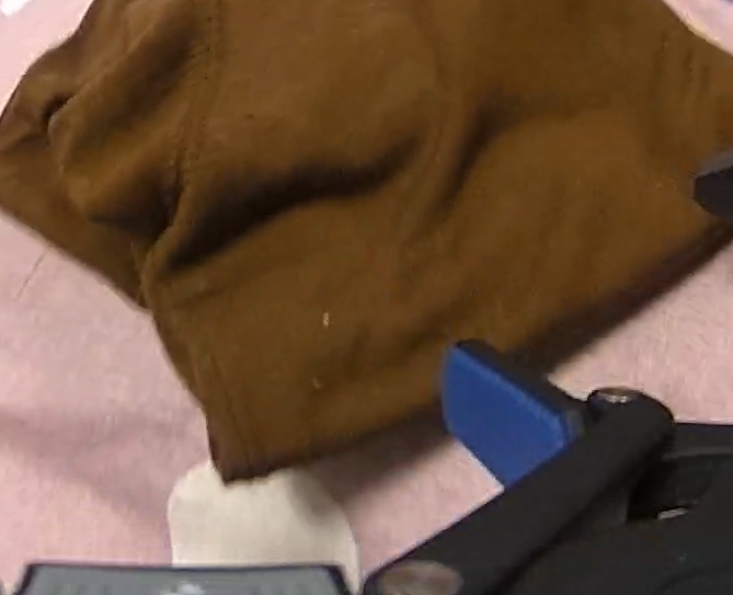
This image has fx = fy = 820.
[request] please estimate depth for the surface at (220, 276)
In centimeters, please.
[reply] around 27.7 centimeters
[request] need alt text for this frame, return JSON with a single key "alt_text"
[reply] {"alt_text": "Brown cloth lying on a pink surface, with a black gripper with a blue pad in the foreground"}
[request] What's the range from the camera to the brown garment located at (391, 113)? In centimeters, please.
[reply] around 29.0 centimeters
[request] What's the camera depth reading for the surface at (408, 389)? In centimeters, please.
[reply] around 25.5 centimeters
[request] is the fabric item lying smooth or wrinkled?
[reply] It's wrinkled, with several creases and folds in it.
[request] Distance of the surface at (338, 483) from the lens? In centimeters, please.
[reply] around 26.8 centimeters
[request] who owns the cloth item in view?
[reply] can't tell from the photo
